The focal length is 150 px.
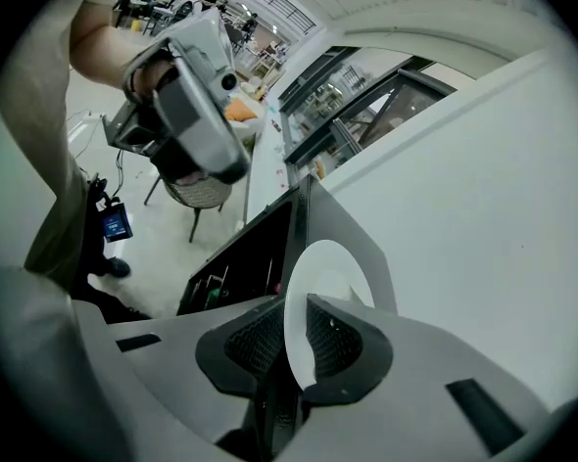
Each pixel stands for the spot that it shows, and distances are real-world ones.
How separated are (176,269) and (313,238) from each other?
1065mm

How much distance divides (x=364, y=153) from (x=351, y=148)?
51.3 centimetres

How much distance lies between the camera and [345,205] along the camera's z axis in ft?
1.873

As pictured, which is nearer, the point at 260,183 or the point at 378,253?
the point at 378,253

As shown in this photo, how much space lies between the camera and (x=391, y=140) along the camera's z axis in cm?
44.1

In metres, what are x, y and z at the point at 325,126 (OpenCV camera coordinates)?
(0.345, -1.003, 1.212)

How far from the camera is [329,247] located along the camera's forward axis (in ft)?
0.438

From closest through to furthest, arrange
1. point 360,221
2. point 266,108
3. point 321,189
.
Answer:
point 321,189 < point 360,221 < point 266,108

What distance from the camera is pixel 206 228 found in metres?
1.103

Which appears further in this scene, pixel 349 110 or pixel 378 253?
pixel 349 110

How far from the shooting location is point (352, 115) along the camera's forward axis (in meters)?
1.072

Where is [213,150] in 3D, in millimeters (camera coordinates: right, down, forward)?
(-41, -42, 68)

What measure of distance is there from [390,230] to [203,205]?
0.876 meters

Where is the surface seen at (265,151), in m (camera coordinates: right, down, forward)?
(-0.258, -0.866, 1.483)

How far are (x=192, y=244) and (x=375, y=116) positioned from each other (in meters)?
1.765

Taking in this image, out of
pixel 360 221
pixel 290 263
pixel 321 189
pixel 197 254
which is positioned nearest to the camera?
pixel 290 263

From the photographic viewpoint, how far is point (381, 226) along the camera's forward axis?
434 millimetres

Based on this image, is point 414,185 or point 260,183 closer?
point 414,185

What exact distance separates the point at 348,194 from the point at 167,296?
1161 millimetres

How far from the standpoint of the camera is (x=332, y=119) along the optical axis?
1.139 meters

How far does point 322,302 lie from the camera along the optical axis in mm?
95

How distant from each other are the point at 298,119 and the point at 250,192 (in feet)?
5.522

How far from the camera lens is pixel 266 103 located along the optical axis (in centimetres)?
203.4
